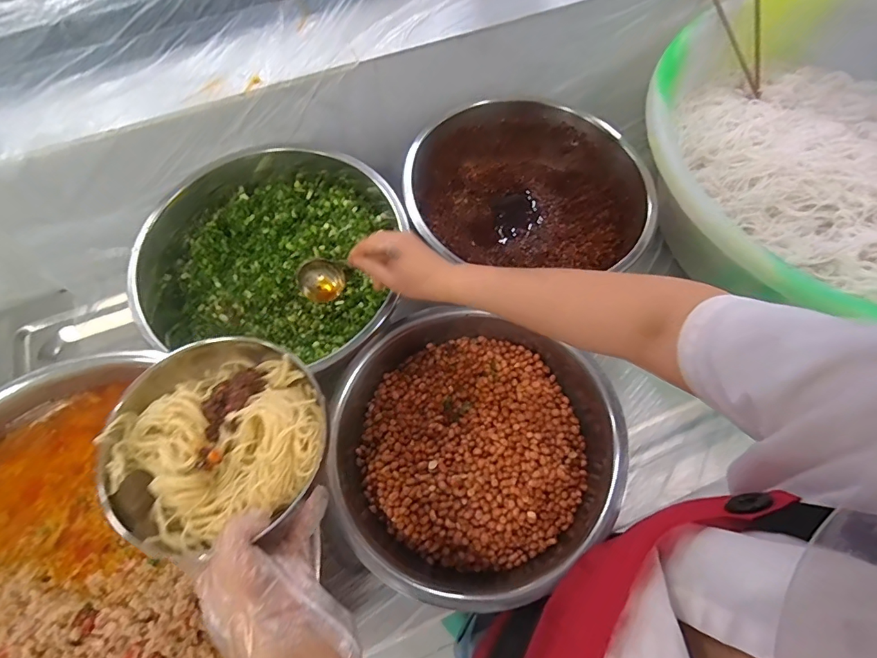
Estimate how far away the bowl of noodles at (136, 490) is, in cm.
38.2
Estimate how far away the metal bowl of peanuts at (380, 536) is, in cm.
56.4
